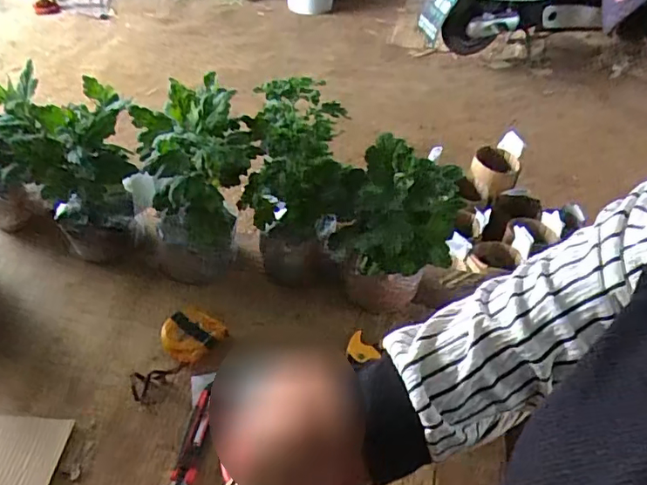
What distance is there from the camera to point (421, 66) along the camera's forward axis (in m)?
2.560

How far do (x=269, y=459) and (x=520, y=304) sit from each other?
8.01 inches

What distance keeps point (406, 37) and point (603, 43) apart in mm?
880

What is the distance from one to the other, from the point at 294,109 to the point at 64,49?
1753 mm

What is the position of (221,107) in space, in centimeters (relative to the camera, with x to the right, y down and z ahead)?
(-12.4, -16.2, 65.4)

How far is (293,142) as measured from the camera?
0.667 meters

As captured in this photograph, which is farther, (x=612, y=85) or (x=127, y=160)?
(x=612, y=85)

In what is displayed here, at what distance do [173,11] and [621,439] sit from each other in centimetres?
266.6

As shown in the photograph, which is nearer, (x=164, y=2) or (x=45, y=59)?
(x=45, y=59)

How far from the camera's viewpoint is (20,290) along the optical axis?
0.815m

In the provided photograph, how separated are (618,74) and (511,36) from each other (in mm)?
551

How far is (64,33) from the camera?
2.101m

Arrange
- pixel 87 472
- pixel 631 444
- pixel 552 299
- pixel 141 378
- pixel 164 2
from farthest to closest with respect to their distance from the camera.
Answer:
pixel 164 2 > pixel 141 378 > pixel 87 472 > pixel 552 299 > pixel 631 444

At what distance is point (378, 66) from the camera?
2596 mm

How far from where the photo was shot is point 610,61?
2497 mm

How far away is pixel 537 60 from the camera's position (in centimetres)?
260.1

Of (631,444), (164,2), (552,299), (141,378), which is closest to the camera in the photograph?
(631,444)

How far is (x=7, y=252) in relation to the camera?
33.80 inches

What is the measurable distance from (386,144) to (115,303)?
1.548 ft

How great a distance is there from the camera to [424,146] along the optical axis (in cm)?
229.4

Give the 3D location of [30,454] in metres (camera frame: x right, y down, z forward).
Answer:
(-0.361, 0.260, 0.657)

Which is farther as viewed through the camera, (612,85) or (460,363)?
(612,85)

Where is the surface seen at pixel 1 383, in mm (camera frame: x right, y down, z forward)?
(-440, 192, 731)
